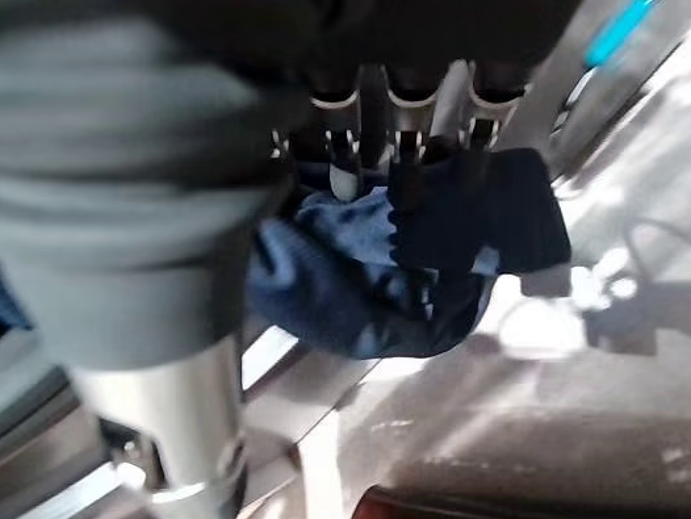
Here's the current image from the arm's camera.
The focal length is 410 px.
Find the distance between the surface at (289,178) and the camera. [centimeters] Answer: Approximately 6.7 centimeters.
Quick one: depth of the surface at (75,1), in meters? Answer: Somewhere near 0.042 meters.
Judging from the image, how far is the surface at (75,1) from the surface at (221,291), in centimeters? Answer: It comes to 4.1 centimeters.
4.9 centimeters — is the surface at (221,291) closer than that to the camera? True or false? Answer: false
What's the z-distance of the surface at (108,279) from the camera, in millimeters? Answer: The camera is 61 millimeters from the surface at (108,279).
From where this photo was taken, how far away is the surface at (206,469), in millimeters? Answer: Roughly 88 millimeters.
